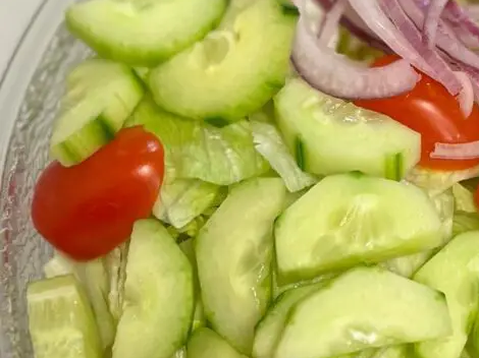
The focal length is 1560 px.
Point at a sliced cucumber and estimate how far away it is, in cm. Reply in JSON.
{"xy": [361, 316], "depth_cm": 30.4}
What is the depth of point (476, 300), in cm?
32.1
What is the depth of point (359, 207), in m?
0.314
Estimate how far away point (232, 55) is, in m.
0.331
